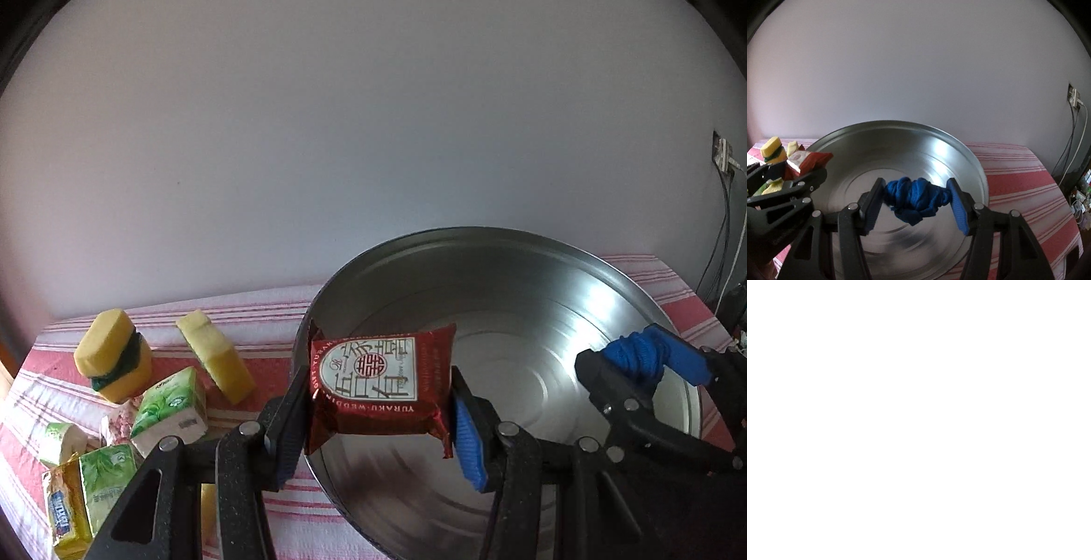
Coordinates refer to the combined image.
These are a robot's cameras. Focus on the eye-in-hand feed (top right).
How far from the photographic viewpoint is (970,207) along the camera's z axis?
0.08 m

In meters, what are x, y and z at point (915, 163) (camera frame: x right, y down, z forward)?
(0.001, 0.025, 0.205)

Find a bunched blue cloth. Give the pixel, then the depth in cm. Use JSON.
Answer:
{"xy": [917, 199], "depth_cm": 8.9}

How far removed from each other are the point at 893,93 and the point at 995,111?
21.2 cm

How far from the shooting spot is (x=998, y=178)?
190 mm

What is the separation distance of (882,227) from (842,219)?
0.09 m

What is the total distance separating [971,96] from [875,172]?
0.722 ft

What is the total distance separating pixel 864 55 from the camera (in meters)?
0.19

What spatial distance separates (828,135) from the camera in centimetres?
19.4

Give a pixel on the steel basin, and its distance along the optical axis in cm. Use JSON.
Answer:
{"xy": [897, 138], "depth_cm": 21.8}

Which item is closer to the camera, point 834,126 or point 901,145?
point 901,145

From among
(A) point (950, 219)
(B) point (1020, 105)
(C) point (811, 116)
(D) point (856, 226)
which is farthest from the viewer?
(C) point (811, 116)

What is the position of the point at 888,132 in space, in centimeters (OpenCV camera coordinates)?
(-4.4, -2.5, 21.8)

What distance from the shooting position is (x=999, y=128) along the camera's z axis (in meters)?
0.26

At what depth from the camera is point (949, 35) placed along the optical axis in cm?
16.3

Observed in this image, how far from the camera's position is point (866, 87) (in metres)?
0.23

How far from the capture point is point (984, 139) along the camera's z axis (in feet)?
0.91

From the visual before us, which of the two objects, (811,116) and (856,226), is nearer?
(856,226)

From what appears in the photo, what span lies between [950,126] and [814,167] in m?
0.25
